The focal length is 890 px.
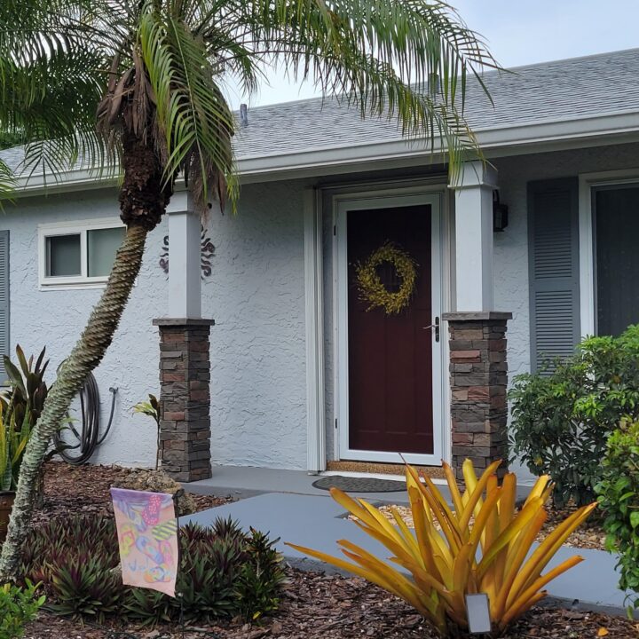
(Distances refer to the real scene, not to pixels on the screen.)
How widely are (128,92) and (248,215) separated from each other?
3.88 m

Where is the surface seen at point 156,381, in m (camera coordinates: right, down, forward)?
(-1.68, 0.64, 9.21)

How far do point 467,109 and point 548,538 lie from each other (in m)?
4.83

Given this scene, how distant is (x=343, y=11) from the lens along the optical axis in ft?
15.9

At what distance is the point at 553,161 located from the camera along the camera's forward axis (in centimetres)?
737

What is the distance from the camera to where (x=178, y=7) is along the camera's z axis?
5.18 m

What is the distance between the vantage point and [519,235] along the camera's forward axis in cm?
748

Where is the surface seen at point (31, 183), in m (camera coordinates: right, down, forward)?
(-3.08, -1.46, 9.52)

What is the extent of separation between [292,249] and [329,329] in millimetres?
860

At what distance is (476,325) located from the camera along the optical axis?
6.77 m

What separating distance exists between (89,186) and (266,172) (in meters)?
2.36

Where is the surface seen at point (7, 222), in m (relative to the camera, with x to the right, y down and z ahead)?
(-3.62, -1.13, 10.34)

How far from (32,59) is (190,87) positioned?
150cm

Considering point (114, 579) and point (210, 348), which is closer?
point (114, 579)

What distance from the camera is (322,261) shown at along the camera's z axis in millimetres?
8398

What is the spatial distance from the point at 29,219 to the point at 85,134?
3.82m

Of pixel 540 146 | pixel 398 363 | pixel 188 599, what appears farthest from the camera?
pixel 398 363

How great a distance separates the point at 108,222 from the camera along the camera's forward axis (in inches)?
375

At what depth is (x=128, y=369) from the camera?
30.8 feet

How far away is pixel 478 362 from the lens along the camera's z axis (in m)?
6.73

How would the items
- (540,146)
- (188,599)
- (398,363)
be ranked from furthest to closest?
(398,363)
(540,146)
(188,599)

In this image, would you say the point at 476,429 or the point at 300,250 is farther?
the point at 300,250

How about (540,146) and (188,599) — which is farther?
(540,146)
